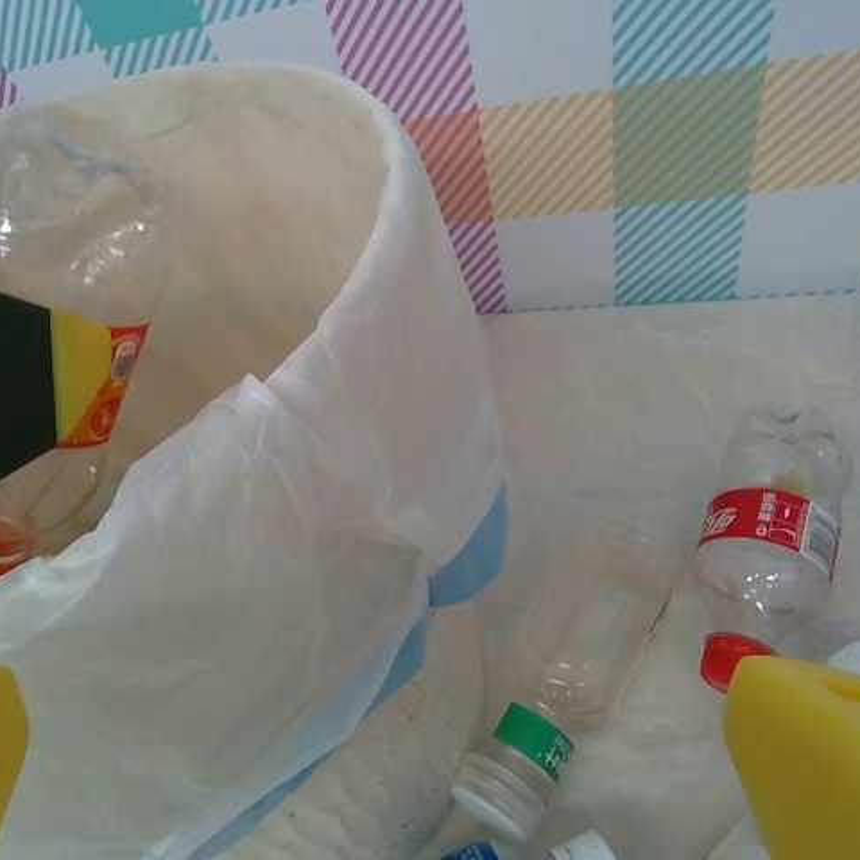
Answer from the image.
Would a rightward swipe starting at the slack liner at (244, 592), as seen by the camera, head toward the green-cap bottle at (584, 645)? Yes
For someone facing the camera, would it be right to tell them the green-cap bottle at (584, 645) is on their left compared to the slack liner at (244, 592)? Yes
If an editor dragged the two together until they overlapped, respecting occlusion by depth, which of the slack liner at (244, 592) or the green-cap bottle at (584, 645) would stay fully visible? The slack liner
